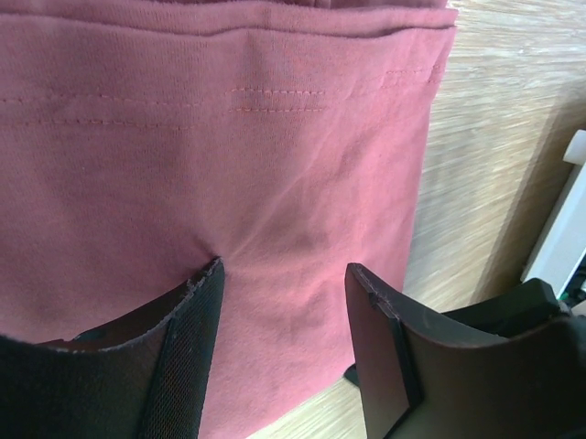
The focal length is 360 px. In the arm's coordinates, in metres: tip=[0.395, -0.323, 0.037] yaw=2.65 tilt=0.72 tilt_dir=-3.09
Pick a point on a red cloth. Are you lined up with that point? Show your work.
Red cloth: at (251, 133)
Spot straight below the gripper: (272, 254)
Offset right in the image ≈ -0.008 m
Offset up in the image ≈ 0.056 m
Image right, in the arm's axes = (cos(yaw), sin(yaw)) = (cos(2.65), sin(2.65)) = (-0.882, 0.472)
Image up, in the arm's axes = (-sin(yaw), cos(yaw)) = (-0.472, -0.882)
Move = offset right * image right + offset up * image up = -0.008 * (-0.882, 0.472) + 0.056 * (-0.472, -0.882) = (-0.019, -0.053) m
Target = tip + move = (0.395, -0.323) + (-0.019, -0.053) = (0.376, -0.376) m
Length of the move = sqrt((-0.019)^2 + (-0.053)^2) = 0.056 m
Lined up (within 0.02 m)? 0.056 >= 0.02, so no
